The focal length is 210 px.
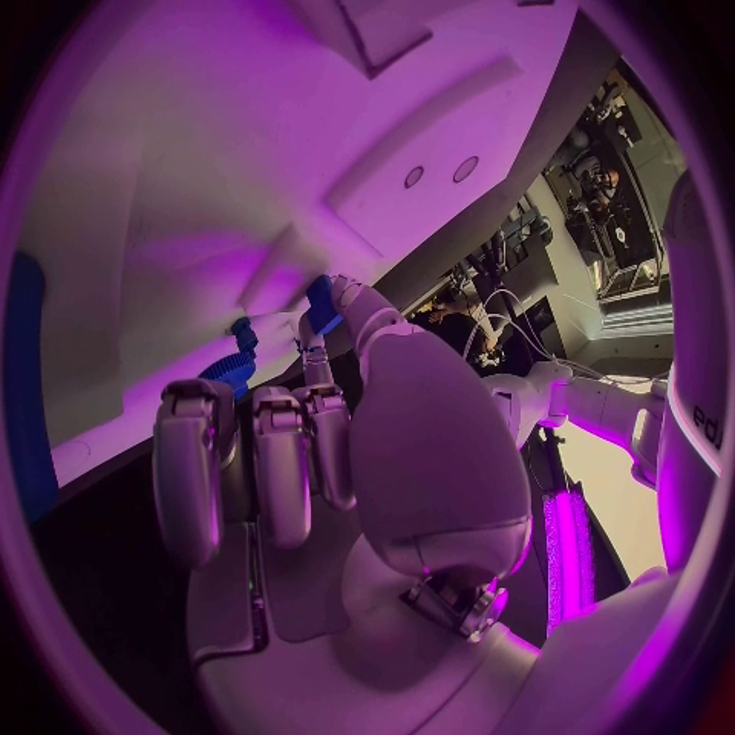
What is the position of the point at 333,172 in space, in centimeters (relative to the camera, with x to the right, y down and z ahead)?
(-1.2, -6.5, 7.0)

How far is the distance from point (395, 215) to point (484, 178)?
10.0 cm

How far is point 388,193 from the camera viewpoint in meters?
0.091

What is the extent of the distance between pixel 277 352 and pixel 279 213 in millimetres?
171

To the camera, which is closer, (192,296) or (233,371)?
(192,296)

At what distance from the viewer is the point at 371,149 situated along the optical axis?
0.069m

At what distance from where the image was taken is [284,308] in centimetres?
13.0

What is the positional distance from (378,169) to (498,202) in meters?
0.310

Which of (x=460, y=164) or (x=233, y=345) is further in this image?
(x=233, y=345)

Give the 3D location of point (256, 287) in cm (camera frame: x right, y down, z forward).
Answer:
(-5.5, -3.4, 9.6)

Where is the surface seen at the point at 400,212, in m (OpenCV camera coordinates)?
(0.024, -0.079, 0.115)

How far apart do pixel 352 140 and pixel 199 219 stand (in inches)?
2.35

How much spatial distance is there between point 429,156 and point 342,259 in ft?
0.243

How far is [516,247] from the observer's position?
104.8cm

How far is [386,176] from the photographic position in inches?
3.12

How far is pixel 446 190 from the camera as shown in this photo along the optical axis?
0.119 metres

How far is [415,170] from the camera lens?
0.084 meters

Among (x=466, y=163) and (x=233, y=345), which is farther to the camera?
(x=233, y=345)

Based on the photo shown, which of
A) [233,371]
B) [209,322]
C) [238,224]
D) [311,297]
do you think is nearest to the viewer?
[238,224]

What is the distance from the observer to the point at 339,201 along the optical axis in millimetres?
81

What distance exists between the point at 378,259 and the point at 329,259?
7.1 cm

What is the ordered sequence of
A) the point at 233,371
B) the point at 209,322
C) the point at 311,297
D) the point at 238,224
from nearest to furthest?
the point at 238,224 < the point at 209,322 < the point at 311,297 < the point at 233,371

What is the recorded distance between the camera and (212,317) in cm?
9.5
